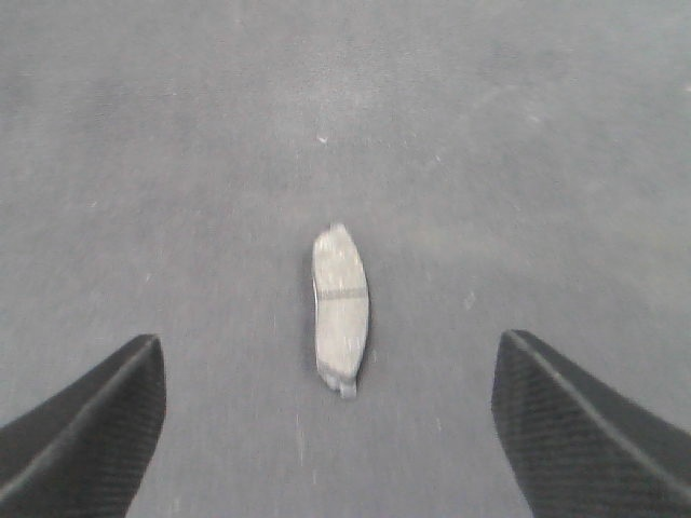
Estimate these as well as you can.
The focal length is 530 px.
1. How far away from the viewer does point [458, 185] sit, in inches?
15.0
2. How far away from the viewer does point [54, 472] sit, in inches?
2.9
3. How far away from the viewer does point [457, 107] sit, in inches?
16.1
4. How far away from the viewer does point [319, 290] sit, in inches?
13.3
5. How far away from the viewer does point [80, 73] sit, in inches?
17.7
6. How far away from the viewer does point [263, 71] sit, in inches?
17.3
